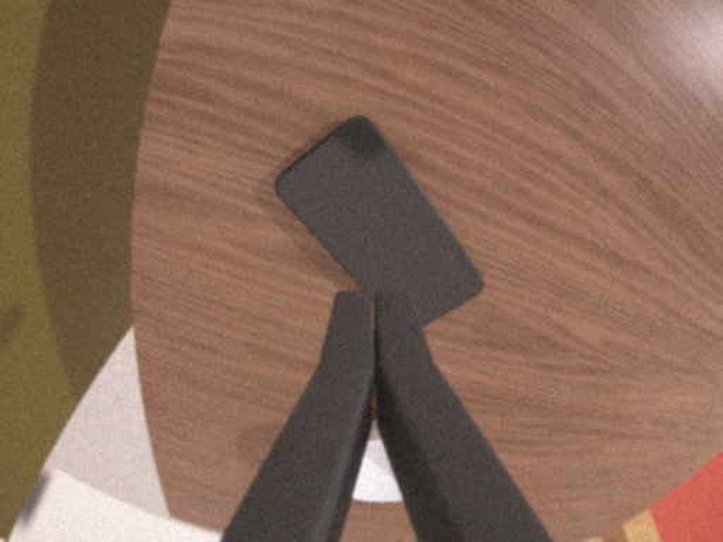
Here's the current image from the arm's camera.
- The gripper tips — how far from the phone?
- 126 mm
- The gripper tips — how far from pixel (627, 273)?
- 263 mm
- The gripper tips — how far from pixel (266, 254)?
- 156 mm
